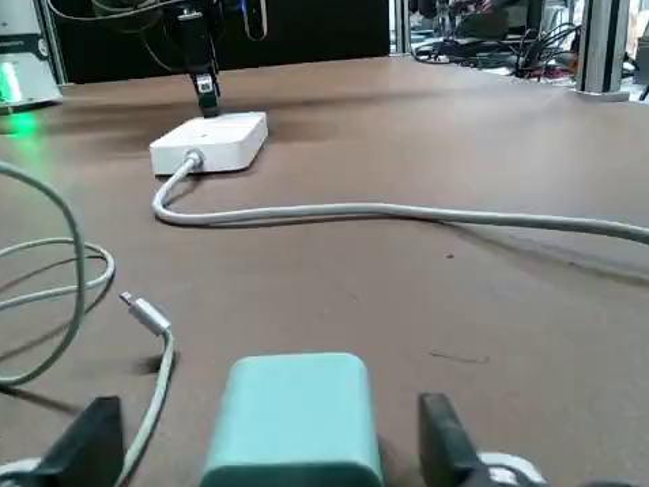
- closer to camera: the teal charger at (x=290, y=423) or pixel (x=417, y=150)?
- The teal charger at (x=290, y=423).
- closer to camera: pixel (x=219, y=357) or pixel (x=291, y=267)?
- Pixel (x=219, y=357).
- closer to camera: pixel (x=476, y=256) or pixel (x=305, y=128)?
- Pixel (x=476, y=256).
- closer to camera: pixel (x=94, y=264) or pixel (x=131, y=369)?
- Pixel (x=131, y=369).
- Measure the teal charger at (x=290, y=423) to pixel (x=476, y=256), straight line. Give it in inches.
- 7 inches.
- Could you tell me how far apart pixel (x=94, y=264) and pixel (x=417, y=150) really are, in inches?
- 12 inches.
